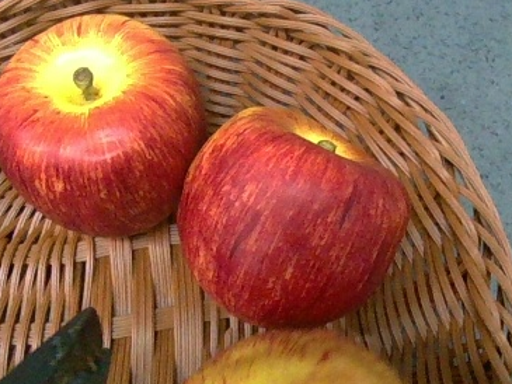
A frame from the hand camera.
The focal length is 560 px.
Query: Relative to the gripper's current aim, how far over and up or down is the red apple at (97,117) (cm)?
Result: left by 5.7 cm and up by 0.7 cm
